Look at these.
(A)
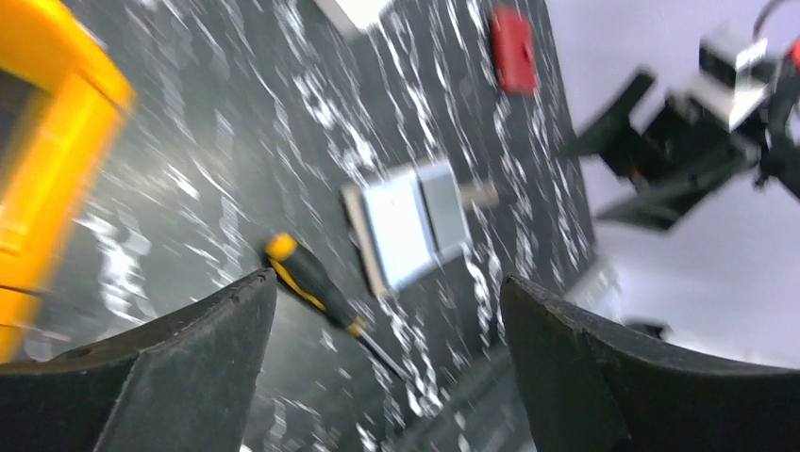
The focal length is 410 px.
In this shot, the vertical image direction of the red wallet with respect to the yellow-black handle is up.
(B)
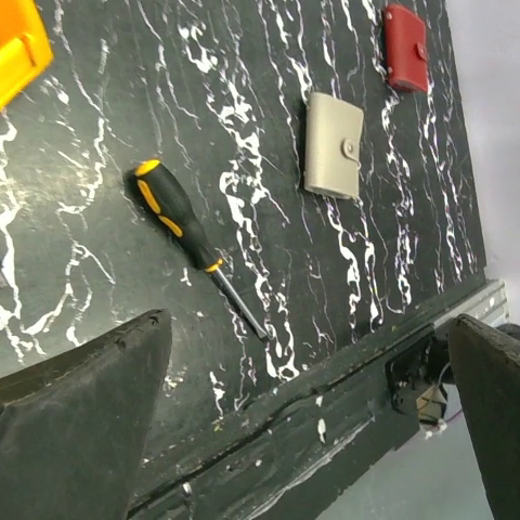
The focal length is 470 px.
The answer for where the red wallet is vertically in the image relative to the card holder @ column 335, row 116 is up.
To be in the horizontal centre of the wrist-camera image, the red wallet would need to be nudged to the left.
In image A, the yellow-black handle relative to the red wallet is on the left.
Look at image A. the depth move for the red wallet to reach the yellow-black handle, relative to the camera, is closer
